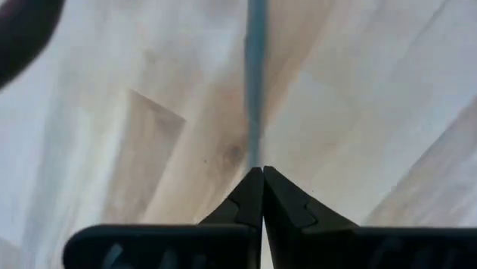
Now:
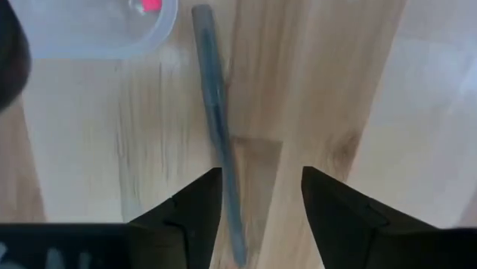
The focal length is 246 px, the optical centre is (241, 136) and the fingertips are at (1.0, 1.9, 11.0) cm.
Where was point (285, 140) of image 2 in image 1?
[188, 121]
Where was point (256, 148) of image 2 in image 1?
[164, 116]
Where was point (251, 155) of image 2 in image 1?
[159, 121]
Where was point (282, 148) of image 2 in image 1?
[184, 126]
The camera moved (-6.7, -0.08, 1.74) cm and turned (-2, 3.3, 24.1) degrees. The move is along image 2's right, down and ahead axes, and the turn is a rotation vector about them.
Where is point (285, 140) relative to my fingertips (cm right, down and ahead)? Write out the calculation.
Match in image 1: (188, 121)
Lens distortion: small
Corrected for the turn = (188, 121) rotated by (2, -3.3, -24.1) degrees = (170, 139)
Shift in x = 170 - 285 = -115 px
Pixels from centre = 170 - 241 = -71 px
Depth = (focal length × move right - pixels from centre × move ahead) / shift = (246 × (-6.7) - (-71) × 1.74) / (-115) = (-1648.2 - (-123.54)) / (-115) = -1524.66 / (-115) = 13.3 cm
Right of the camera = (x - centre x) × depth / focal length = (285 - 241) × 13.3 / 246 = 2.4 cm
Down from the camera = (y - centre y) × depth / focal length = (140 - 136) × 13.3 / 246 = 0.2 cm
From the fingertips = (right, down, depth) - fingertips = (2.4, 0.2, 13.3) - (1.0, 1.9, 11.0) = (1.4, -1.7, 2.3) cm
Between the fingers? no
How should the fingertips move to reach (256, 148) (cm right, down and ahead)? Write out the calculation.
Match in image 1: (164, 116)
Lens distortion: small
Corrected for the turn = (164, 116) rotated by (2, -3.3, -24.1) degrees = (145, 144)
Shift in x = 145 - 256 = -111 px
Pixels from centre = 145 - 241 = -96 px
Depth = (focal length × move right - pixels from centre × move ahead) / shift = (246 × (-6.7) - (-96) × 1.74) / (-111) = (-1648.2 - (-167.04)) / (-111) = -1481.16 / (-111) = 13.3 cm
Right of the camera = (x - centre x) × depth / focal length = (256 - 241) × 13.3 / 246 = 0.8 cm
Down from the camera = (y - centre y) × depth / focal length = (148 - 136) × 13.3 / 246 = 0.6 cm
From the fingertips = (right, down, depth) - fingertips = (0.8, 0.6, 13.3) - (1.0, 1.9, 11.0) = (-0.2, -1.3, 2.3) cm
Between the fingers? no
